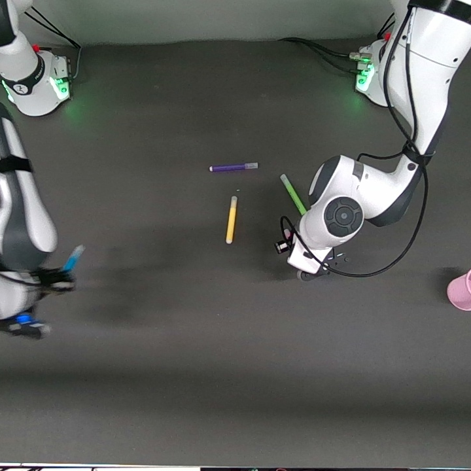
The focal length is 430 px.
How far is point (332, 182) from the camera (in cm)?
77.2
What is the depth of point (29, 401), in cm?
98.6
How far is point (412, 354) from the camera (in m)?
0.986
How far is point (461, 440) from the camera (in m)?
0.923
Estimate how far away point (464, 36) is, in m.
0.597
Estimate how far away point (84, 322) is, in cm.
104.8
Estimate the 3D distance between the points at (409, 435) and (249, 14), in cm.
117.7
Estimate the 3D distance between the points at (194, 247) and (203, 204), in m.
0.124
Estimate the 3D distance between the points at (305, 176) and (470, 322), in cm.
53.1
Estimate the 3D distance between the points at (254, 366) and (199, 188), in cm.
48.4
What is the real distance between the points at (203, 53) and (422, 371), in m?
1.056
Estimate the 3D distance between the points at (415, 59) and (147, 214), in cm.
72.2
